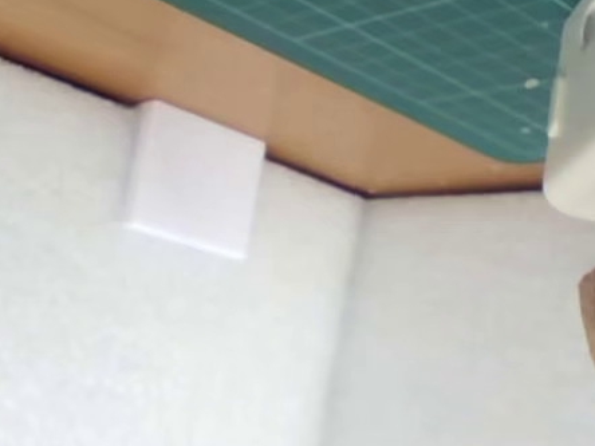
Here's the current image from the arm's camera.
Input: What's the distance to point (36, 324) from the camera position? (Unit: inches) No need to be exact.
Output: 18 in
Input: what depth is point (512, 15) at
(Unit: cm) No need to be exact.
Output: 34 cm
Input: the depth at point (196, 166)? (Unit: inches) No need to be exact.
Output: 21 in
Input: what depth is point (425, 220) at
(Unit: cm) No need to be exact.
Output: 59 cm
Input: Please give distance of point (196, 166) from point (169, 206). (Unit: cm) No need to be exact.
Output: 3 cm
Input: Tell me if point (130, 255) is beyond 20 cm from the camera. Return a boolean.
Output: true
